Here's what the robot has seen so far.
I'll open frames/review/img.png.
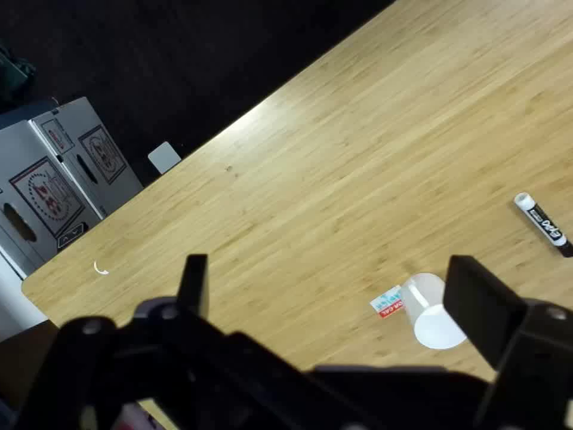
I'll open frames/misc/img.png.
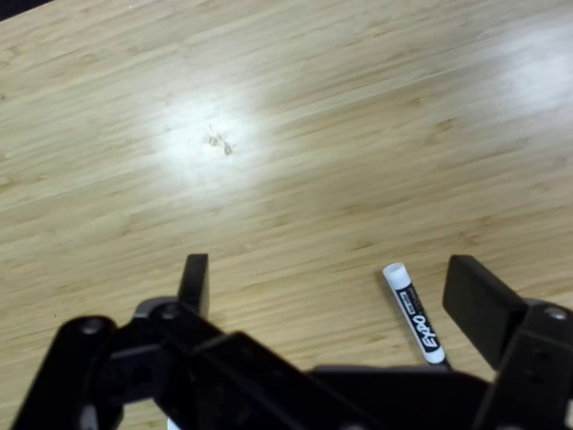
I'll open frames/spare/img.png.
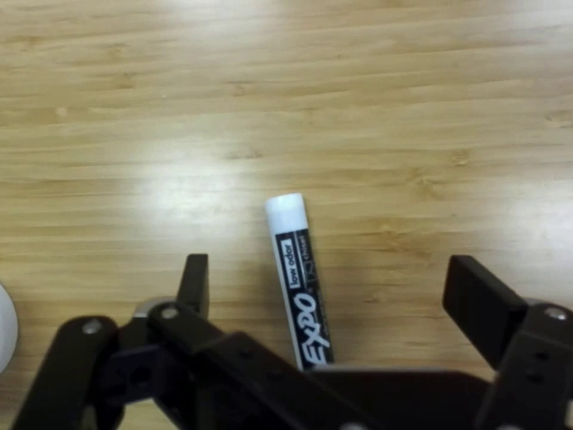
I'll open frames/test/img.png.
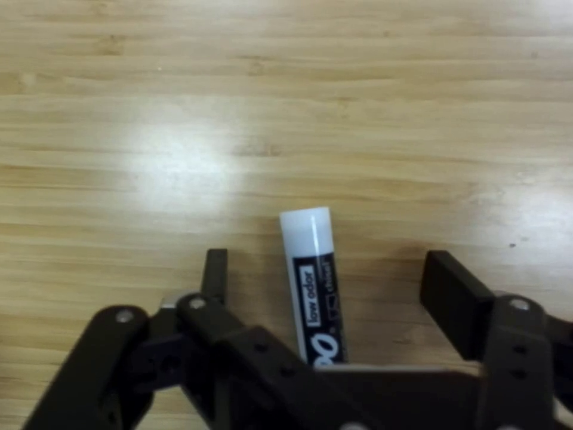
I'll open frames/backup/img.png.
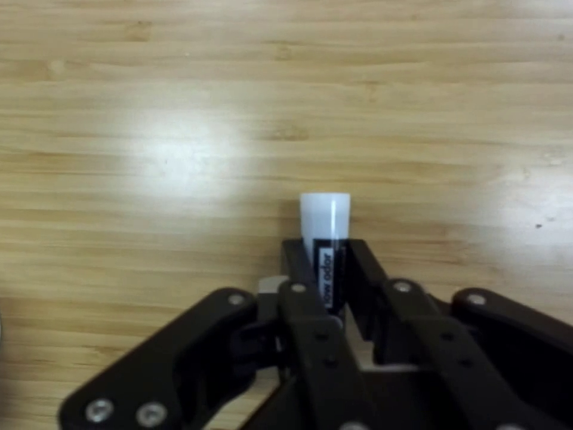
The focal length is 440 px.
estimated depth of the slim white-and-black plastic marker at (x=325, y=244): 159mm
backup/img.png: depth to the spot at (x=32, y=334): 179mm
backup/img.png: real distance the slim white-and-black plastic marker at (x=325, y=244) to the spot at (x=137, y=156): 84mm
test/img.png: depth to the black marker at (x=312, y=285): 154mm
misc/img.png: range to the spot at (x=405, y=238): 392mm
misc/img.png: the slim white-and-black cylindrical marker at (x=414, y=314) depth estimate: 385mm
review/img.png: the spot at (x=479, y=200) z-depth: 617mm
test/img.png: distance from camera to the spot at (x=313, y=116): 173mm
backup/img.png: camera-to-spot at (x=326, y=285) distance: 158mm
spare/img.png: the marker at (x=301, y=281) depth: 194mm
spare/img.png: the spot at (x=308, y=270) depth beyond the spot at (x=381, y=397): 106mm
